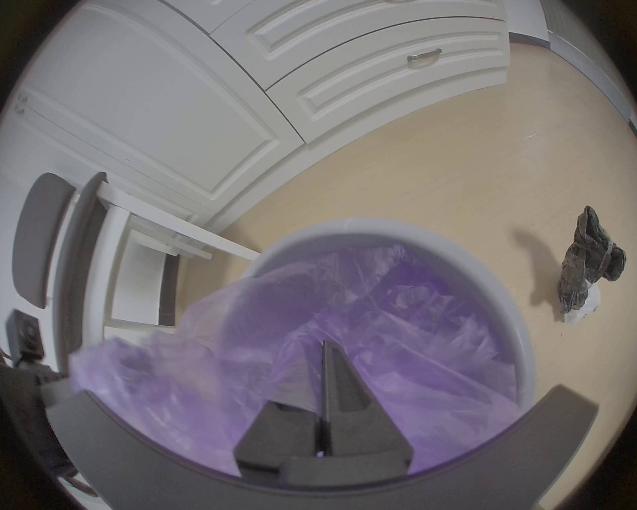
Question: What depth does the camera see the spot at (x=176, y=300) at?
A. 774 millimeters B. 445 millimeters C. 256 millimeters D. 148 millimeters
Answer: A

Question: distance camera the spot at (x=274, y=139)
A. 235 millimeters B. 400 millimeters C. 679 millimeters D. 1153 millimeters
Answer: B

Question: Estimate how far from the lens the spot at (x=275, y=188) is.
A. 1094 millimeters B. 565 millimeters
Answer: B

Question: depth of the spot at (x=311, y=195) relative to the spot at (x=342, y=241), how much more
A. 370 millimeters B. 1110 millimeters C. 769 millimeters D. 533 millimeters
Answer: A

